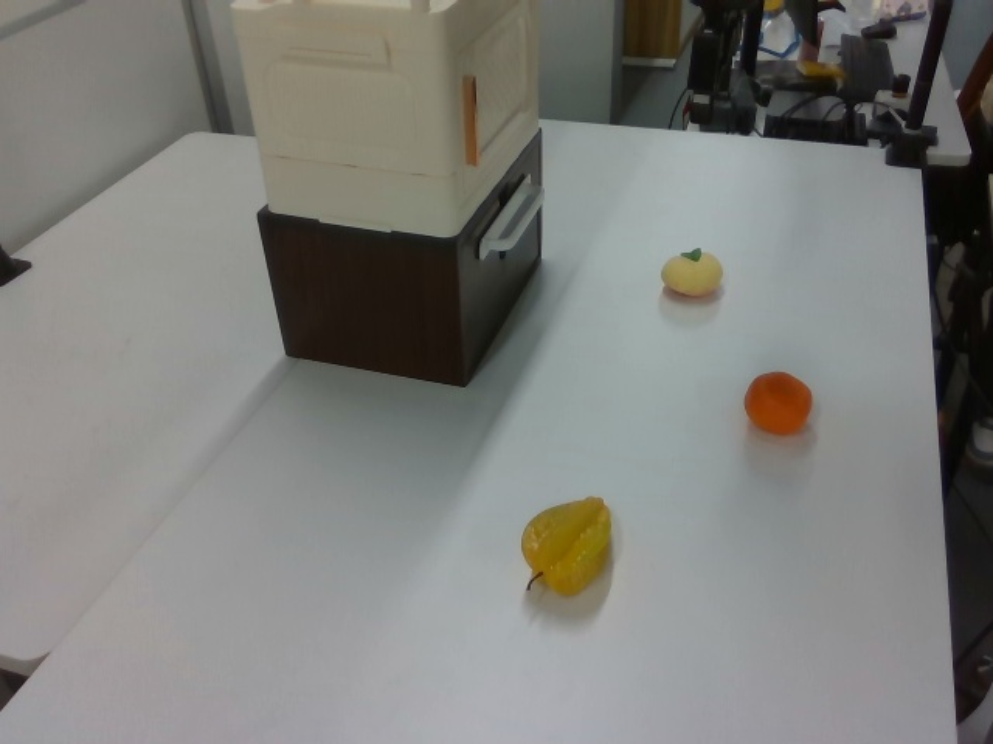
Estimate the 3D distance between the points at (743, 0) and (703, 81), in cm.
8.5
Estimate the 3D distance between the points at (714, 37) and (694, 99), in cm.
7.9
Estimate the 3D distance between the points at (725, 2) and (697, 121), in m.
0.125
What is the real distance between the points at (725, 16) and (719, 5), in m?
0.014
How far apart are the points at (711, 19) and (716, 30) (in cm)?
1.3
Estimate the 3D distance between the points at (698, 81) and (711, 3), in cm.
7.5
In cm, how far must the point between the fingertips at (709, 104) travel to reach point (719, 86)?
4.4
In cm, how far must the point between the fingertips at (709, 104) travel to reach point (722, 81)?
4.5
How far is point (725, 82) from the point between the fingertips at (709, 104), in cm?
4.5
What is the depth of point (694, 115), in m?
1.010
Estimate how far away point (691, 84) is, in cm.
97.3
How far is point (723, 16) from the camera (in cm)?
95.6
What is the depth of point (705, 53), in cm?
95.4
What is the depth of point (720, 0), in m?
0.947
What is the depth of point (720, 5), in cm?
95.0
